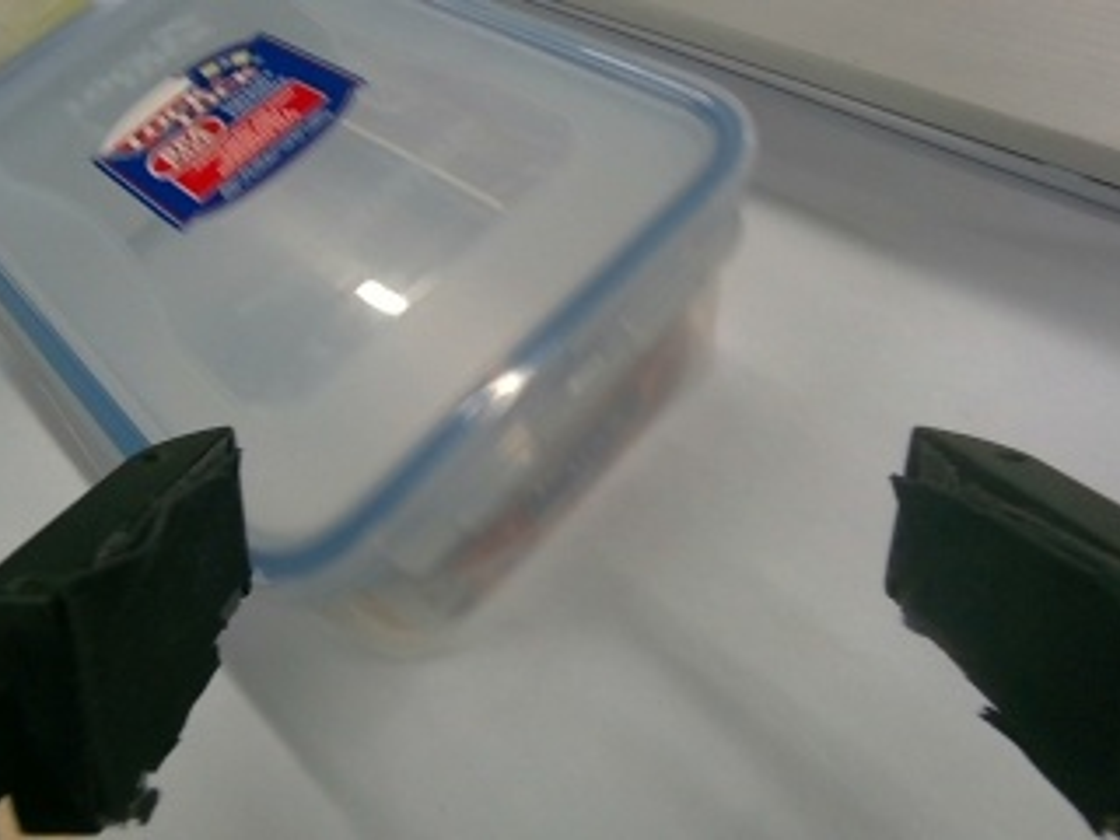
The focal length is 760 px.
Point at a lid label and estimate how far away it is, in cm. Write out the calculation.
Location: (232, 117)
Edges: (135, 195), (307, 57)
Span in pixels = sqrt((307 - 135)^2 + (195 - 57)^2) = 221 px
Real span: about 4.9 cm
Depth = focal length * real span / span in pixels = 760 * 4.9 / 221 = 16.9 cm
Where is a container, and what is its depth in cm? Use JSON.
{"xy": [337, 225], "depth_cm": 14.4}
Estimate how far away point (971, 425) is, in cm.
16.8
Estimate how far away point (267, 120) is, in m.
0.163
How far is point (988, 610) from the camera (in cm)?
7.5
